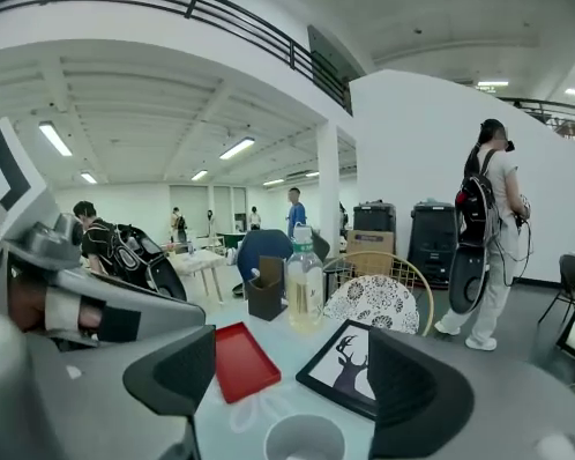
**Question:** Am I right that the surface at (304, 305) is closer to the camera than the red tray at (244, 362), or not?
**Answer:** no

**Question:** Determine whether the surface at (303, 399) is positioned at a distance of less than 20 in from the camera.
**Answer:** yes

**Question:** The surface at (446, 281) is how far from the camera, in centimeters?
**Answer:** 161.9 cm

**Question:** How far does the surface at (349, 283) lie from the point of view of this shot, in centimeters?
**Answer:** 80.4 cm

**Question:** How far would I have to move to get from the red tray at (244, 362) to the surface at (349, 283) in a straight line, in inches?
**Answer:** 25.8 in

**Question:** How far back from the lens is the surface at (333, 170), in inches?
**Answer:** 97.2 in

